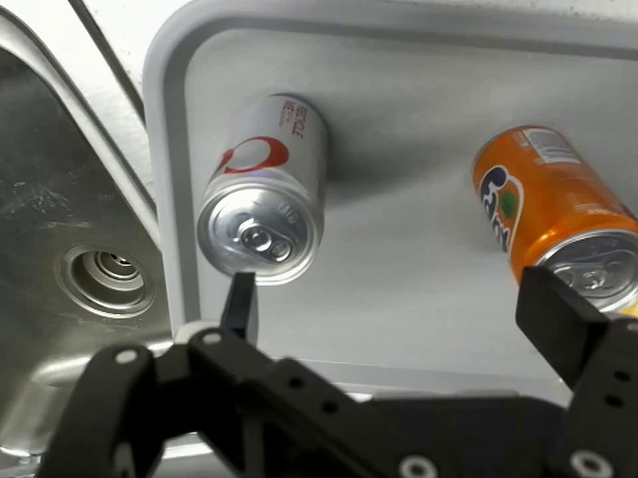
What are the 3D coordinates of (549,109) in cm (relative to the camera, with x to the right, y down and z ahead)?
(12.9, -7.2, 27.9)

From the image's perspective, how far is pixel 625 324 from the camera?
4.88 inches

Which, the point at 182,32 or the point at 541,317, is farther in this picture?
the point at 182,32

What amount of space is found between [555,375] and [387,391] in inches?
5.44

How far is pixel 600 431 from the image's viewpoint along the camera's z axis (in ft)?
0.263

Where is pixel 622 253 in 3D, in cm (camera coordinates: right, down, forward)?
(12.8, 0.6, 21.3)

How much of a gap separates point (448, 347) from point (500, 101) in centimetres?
20.6

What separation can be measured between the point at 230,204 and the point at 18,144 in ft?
0.994

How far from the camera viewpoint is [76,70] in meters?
0.279

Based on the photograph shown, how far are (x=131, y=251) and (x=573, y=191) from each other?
447 mm

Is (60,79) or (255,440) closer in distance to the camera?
(255,440)

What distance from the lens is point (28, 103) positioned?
367 mm

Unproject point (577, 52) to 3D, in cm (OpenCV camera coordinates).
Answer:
(13.5, -9.7, 26.1)

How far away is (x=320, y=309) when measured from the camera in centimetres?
38.0

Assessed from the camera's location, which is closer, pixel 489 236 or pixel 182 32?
pixel 182 32

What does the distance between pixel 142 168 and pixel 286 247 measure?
153 millimetres

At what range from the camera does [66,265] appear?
534mm

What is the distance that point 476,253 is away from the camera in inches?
13.45

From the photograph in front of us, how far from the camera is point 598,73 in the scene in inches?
10.48

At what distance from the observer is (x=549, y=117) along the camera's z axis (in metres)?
0.282

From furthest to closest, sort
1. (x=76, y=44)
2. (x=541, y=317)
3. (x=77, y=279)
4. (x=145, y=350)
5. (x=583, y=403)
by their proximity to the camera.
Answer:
1. (x=77, y=279)
2. (x=76, y=44)
3. (x=541, y=317)
4. (x=145, y=350)
5. (x=583, y=403)

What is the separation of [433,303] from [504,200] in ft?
0.452

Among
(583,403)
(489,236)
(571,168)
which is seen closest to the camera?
(583,403)
